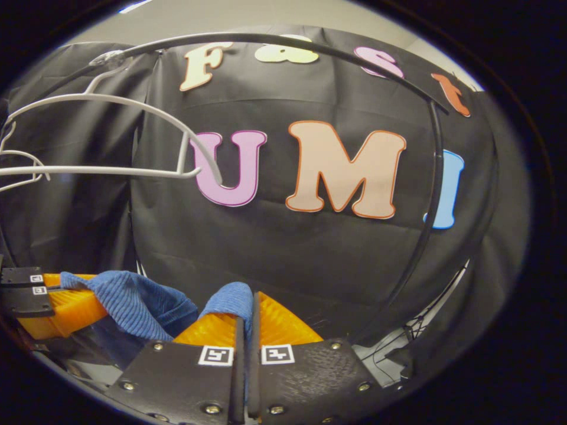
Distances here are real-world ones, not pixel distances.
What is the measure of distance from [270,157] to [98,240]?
2.501 feet

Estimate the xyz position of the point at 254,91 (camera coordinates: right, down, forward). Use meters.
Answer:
(-0.074, -0.468, 0.505)

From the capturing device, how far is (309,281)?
59.7 centimetres

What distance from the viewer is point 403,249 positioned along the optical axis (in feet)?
1.721

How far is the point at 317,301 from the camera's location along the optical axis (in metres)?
0.608

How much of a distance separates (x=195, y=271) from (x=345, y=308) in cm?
62.3

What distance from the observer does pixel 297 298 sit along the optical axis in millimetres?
616

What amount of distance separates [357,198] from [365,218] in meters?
0.075

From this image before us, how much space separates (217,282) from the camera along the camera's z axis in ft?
2.144

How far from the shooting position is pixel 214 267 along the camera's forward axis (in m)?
0.645

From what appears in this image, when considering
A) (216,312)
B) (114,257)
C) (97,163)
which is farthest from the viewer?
(114,257)

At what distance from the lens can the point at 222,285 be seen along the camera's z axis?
652 millimetres

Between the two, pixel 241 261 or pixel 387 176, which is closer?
pixel 387 176

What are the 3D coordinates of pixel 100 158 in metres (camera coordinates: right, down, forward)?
(-0.691, -0.256, 0.429)

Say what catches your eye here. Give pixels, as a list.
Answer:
- hanger (106, 136)

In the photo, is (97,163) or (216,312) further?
(97,163)

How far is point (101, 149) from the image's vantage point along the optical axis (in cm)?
42.3

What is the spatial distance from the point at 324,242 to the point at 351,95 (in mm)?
544
